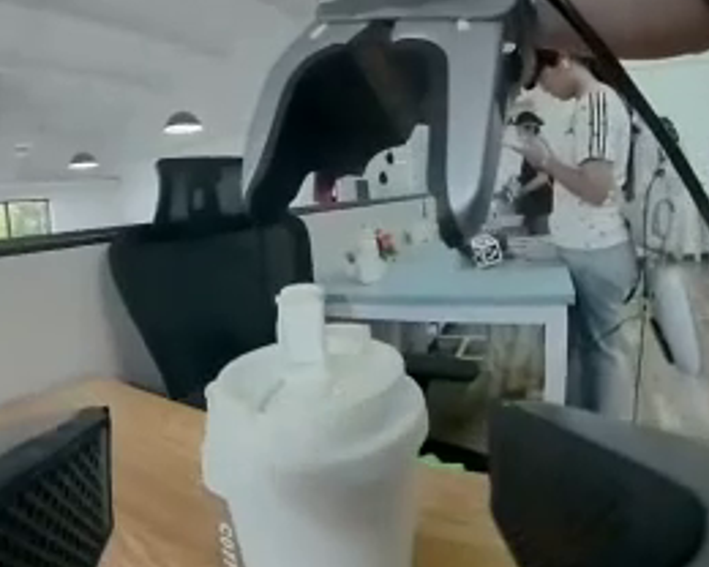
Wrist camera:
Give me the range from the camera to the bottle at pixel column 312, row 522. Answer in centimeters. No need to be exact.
Approx. 14cm.
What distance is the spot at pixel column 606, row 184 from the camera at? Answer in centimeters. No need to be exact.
Approx. 111cm.
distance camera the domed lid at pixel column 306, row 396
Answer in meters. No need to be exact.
Approx. 0.14m.
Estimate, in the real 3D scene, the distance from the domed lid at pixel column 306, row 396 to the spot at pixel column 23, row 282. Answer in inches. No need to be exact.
Approx. 27in.
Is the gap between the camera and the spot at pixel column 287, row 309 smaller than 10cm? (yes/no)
No.
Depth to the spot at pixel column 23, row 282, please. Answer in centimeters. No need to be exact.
Approx. 57cm.
